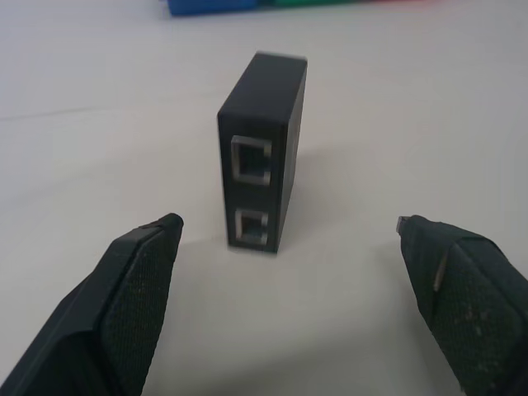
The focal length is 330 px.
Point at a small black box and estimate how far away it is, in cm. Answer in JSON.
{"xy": [259, 117], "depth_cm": 8.3}
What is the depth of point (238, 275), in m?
0.110
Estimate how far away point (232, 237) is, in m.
0.111
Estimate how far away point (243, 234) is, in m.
0.109
